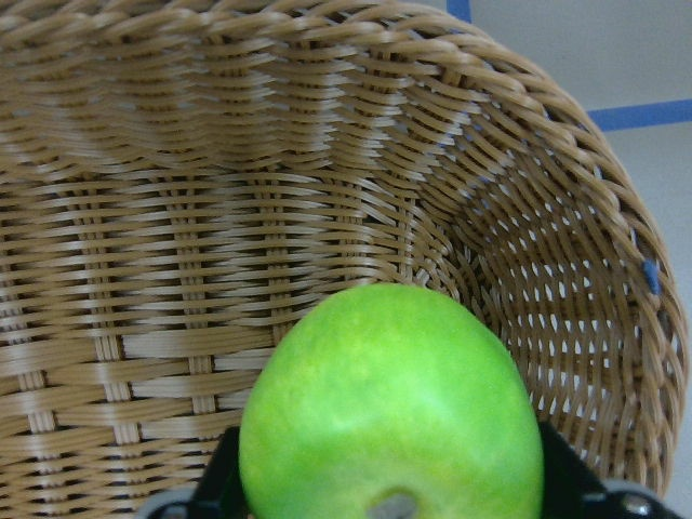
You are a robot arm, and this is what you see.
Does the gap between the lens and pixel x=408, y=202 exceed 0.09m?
yep
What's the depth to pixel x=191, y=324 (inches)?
7.8in
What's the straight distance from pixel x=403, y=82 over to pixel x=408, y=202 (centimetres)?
5.9cm
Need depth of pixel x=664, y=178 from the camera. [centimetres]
23.7cm
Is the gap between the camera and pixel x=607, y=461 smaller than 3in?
nope
